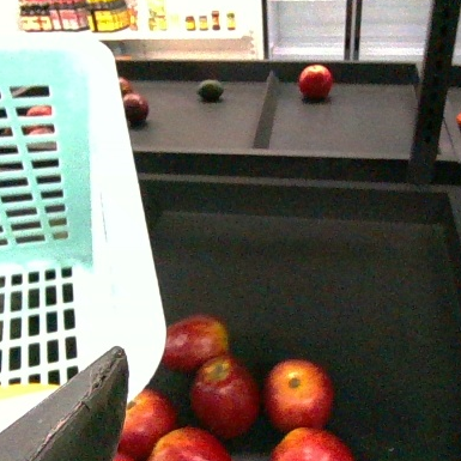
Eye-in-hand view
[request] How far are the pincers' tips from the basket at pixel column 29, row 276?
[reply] around 38.8 centimeters
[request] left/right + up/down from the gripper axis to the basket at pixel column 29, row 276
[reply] left 23.1 centimeters, then down 14.9 centimeters
